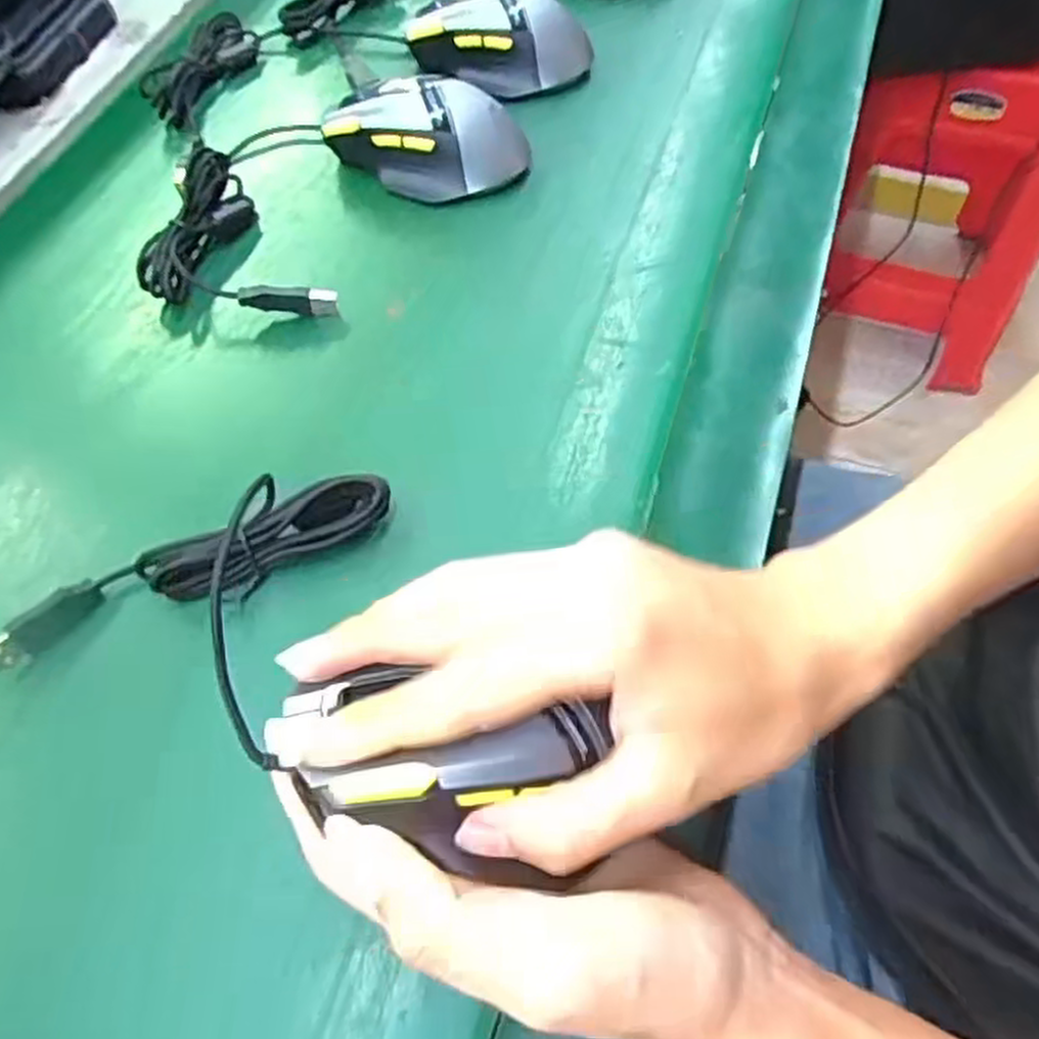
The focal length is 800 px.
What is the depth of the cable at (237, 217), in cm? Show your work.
Opposite edges: (143, 290), (334, 291)
True size ≈ 10.0 cm
Size in pixels = √((334 − 143)² + (291 − 290)²) = 191 px
Distance = focal length × true size / size in pixels = 800 × 10.0 / 191 = 41.9 cm
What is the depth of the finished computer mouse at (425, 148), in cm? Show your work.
Opposite edges: (324, 142), (528, 142)
True size ≈ 11.6 cm
Size in pixels = 528 − 324 = 204 px
Distance = focal length × true size / size in pixels = 800 × 11.6 / 204 = 45.5 cm
